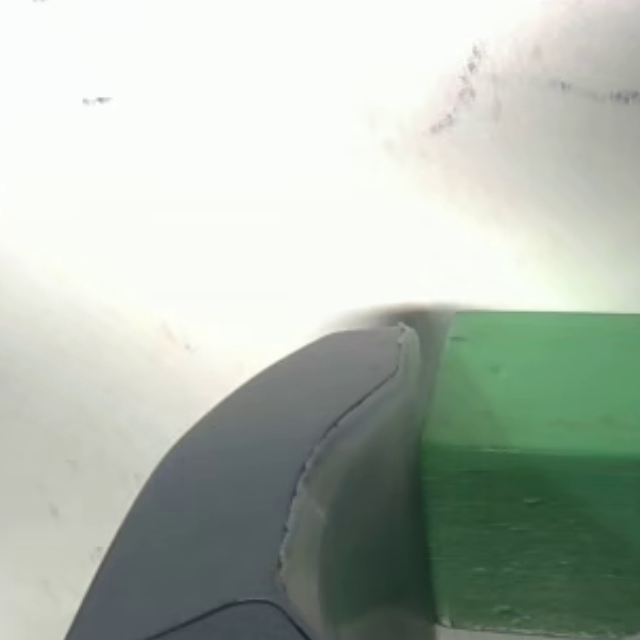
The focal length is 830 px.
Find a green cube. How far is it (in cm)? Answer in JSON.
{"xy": [562, 475], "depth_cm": 11.3}
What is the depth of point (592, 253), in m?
0.14
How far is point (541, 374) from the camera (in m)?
0.13
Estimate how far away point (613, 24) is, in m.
0.12
